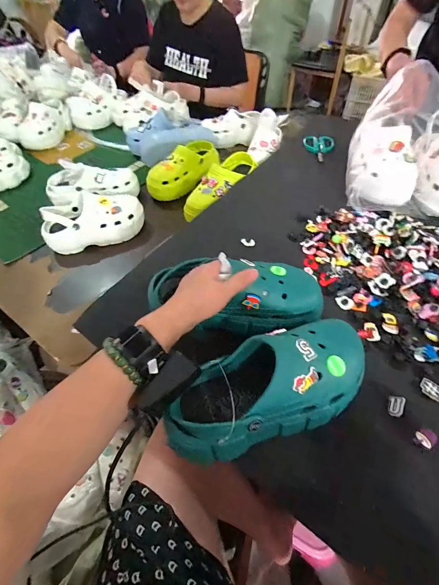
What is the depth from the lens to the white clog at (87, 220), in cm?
73.3
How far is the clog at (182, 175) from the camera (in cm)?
84.5
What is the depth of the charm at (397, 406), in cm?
37.6
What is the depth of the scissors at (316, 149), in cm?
80.2
